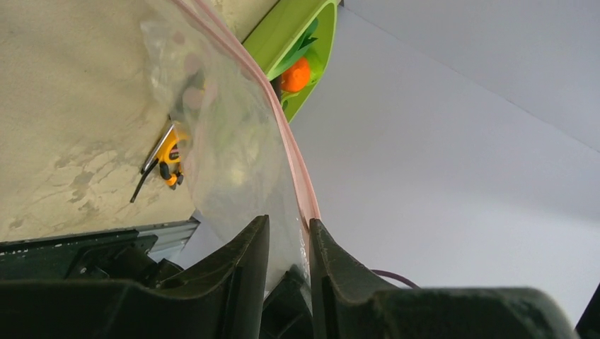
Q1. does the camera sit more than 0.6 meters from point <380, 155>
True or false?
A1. True

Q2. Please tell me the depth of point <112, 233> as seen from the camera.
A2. About 0.505 meters

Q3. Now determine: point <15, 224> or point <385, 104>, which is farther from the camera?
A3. Point <385, 104>

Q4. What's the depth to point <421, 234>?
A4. About 0.791 meters

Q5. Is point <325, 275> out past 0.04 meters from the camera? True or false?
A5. True

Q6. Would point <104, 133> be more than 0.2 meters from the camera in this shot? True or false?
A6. True

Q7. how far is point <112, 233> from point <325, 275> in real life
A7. About 0.541 meters

